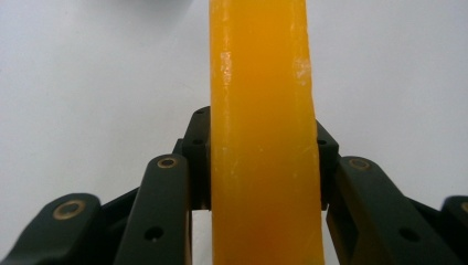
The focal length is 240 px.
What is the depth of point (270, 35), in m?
0.080
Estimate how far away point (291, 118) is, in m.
0.076
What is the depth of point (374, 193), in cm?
6.3
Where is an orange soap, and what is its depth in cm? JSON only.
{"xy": [265, 175], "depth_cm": 7.3}
